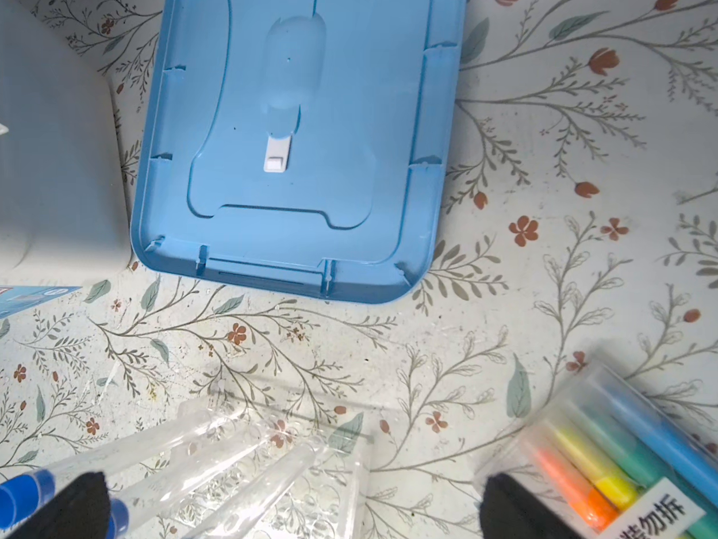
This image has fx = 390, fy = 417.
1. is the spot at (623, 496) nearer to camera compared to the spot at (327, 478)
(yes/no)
Yes.
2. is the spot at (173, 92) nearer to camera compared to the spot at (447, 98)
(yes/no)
No.
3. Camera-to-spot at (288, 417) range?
27.5cm.
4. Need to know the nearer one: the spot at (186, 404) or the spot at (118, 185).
The spot at (186, 404).
